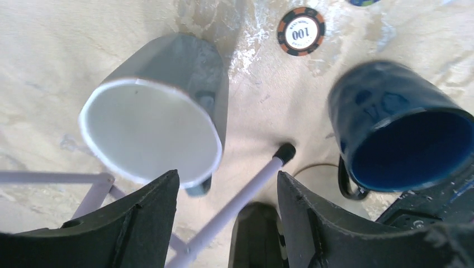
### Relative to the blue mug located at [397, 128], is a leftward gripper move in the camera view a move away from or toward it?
away from

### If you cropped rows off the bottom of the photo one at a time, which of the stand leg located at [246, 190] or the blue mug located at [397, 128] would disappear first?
the stand leg

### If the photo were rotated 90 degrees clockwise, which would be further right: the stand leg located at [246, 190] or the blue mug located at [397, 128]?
the blue mug

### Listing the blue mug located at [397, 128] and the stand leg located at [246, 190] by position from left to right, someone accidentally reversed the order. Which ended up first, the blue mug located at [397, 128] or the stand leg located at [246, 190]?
the blue mug

